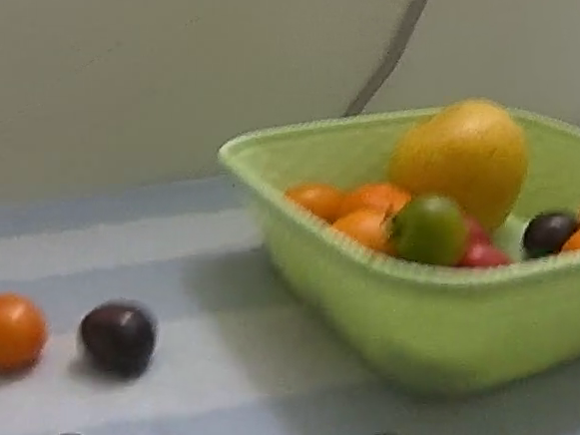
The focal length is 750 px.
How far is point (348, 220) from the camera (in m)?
0.277
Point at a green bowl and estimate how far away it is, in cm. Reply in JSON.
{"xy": [432, 329], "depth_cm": 21.3}
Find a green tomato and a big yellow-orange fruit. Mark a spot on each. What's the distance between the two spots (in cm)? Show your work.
Green tomato: pixel (427, 229), depth ≈ 24.7 cm
Big yellow-orange fruit: pixel (466, 153), depth ≈ 30.6 cm
Offset in the image plane ≈ 5.0 cm
Depth offset = 30.6 - 24.7 = 5.9 cm
Total distance = sqrt(offset in the image plane^2 + depth offset^2) = sqrt(5.0^2 + 5.9^2) = 7.7 cm
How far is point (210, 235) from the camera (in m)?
0.373
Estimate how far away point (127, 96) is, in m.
0.438
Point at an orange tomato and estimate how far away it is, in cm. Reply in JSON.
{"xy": [6, 329], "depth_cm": 25.4}
